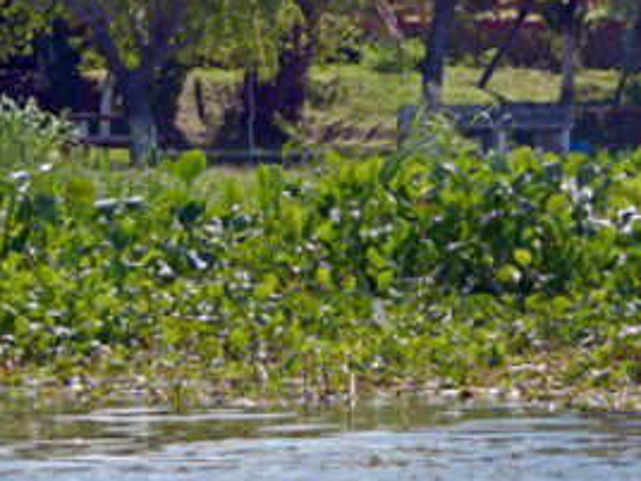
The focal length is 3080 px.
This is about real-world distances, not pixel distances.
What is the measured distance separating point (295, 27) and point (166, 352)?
40067 millimetres

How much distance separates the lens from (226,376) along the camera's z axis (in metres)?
20.3

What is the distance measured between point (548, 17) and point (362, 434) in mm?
50737

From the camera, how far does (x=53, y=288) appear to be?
844 inches

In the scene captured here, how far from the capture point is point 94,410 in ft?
62.9

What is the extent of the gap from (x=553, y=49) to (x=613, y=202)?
49276 millimetres

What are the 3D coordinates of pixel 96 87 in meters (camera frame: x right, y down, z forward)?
(-4.50, -3.08, 62.59)

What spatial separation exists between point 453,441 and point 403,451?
1.74 ft

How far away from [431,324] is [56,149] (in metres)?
5.12

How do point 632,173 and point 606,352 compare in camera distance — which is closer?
point 606,352

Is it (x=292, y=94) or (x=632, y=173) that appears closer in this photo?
(x=632, y=173)

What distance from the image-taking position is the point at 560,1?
6705cm

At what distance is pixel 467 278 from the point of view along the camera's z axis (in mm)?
22500

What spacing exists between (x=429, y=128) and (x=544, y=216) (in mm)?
2800

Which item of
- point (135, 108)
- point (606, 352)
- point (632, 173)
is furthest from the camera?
point (135, 108)

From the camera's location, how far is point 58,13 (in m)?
53.0

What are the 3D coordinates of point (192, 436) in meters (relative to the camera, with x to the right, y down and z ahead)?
(-0.73, 1.12, 17.67)

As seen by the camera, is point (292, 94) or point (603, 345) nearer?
point (603, 345)

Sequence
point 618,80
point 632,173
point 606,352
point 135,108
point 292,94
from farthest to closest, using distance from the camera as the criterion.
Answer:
point 618,80
point 292,94
point 135,108
point 632,173
point 606,352

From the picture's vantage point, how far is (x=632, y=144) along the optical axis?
60.5m

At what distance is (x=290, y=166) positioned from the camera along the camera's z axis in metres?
50.4

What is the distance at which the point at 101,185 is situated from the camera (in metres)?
23.5

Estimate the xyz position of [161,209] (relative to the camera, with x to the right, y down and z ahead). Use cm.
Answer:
(-117, -23, 2278)
